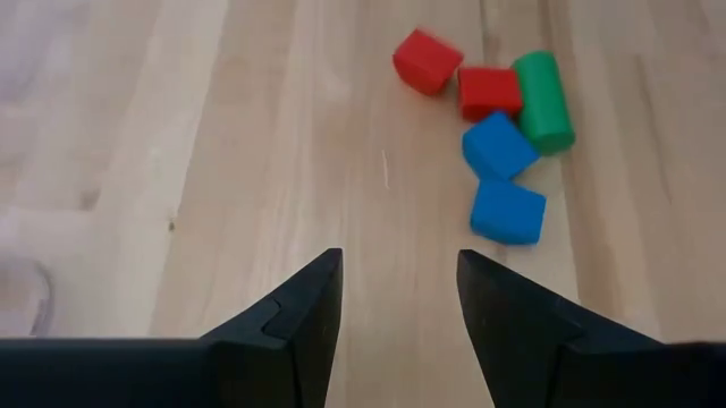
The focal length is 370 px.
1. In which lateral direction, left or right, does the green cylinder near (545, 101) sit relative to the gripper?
right
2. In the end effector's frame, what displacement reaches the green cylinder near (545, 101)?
right 9.9 centimetres, up 4.0 centimetres and forward 13.6 centimetres
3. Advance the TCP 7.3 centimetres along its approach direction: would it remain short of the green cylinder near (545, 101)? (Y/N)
Y
